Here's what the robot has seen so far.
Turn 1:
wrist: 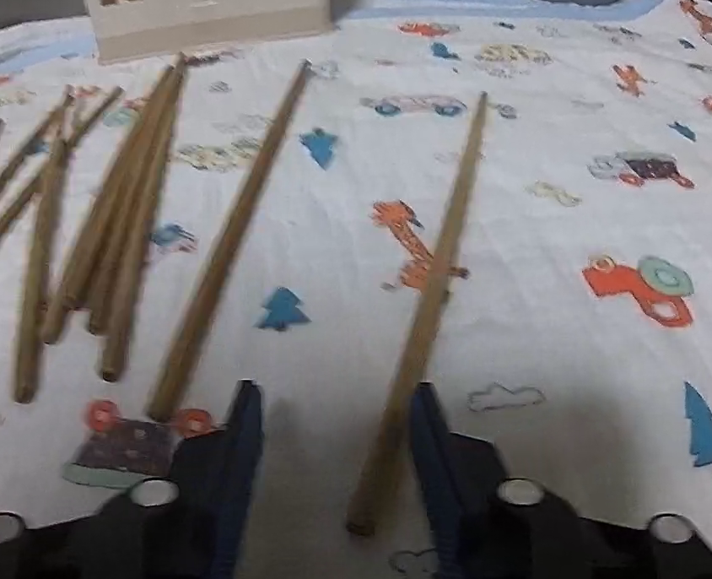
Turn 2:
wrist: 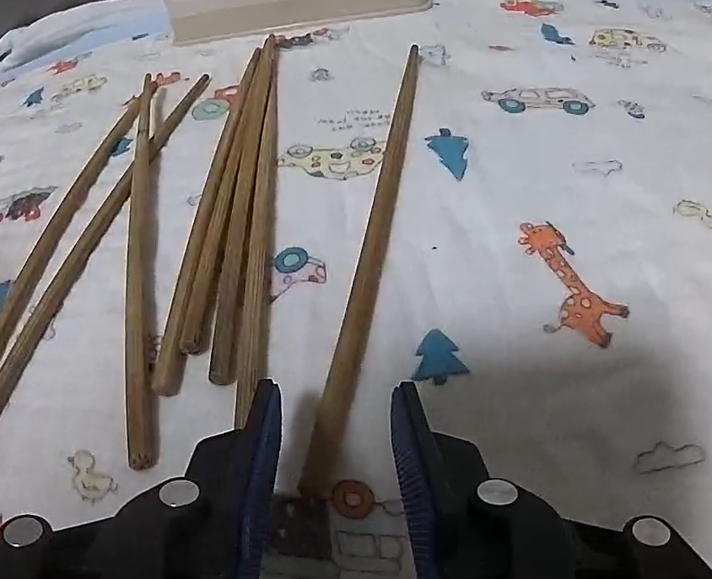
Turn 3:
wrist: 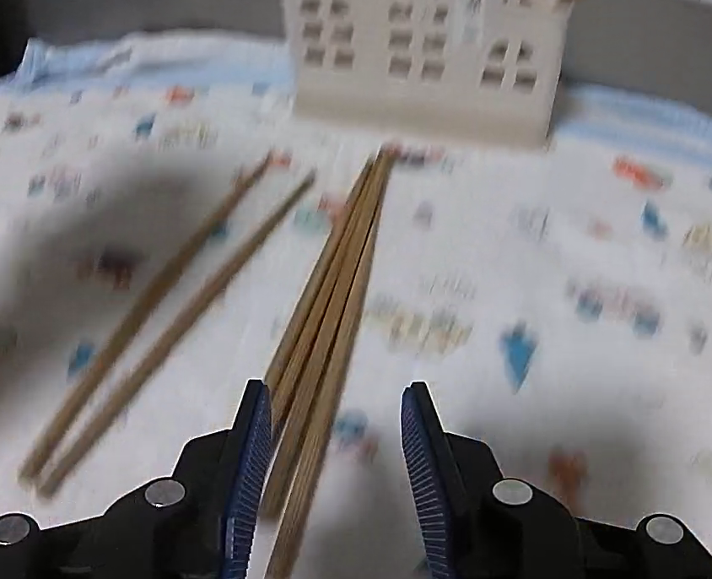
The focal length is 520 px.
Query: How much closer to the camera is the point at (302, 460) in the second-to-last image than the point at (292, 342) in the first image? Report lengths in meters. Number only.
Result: 0.023
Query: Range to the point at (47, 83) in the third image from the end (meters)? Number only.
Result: 0.337
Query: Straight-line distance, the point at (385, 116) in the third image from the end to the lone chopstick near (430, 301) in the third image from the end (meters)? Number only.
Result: 0.130
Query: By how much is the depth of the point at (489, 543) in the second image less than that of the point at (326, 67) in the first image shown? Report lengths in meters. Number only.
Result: 0.235
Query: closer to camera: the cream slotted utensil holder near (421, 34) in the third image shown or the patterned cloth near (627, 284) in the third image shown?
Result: patterned cloth
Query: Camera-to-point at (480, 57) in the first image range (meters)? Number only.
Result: 0.317
